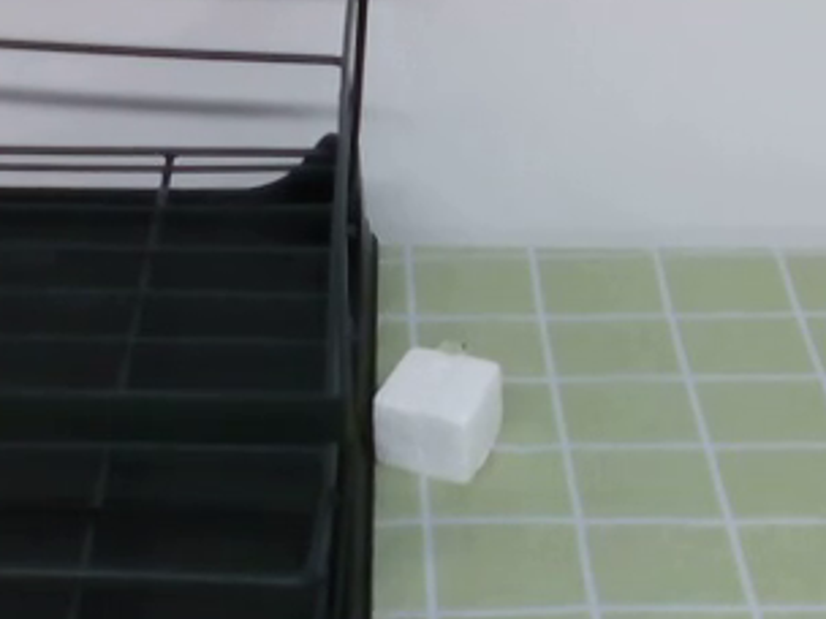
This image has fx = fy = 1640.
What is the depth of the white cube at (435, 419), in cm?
52.5
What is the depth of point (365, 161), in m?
0.648
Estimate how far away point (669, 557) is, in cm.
51.2
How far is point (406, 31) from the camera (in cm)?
61.3
